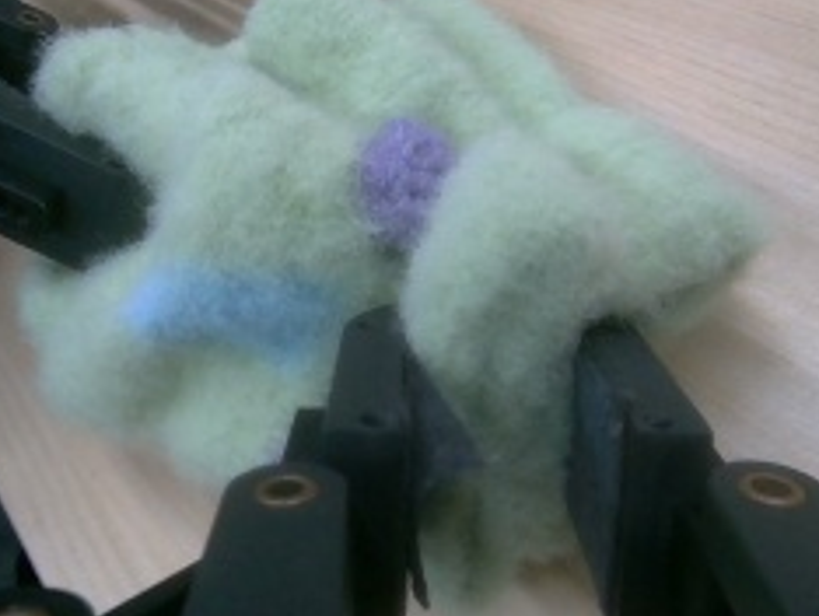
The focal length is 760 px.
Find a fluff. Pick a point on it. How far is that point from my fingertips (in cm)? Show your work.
Where the fingertips would meet: pixel (471, 359), depth ≈ 11.2 cm
Fluff: pixel (372, 211), depth ≈ 9.2 cm
Ahead = object depth - fingertip depth = 9.2 - 11.2 = -2.0 cm
Right of the fingertips ≈ -1.4 cm
Down from the fingertips ≈ -1.9 cm
Straight-line distance = √(ahead² + right² + down²) = √((-2.0)² + (-1.4)² + (-1.9)²) = 3.1 cm
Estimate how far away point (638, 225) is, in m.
0.09
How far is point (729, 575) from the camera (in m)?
0.06
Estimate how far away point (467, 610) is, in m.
0.11
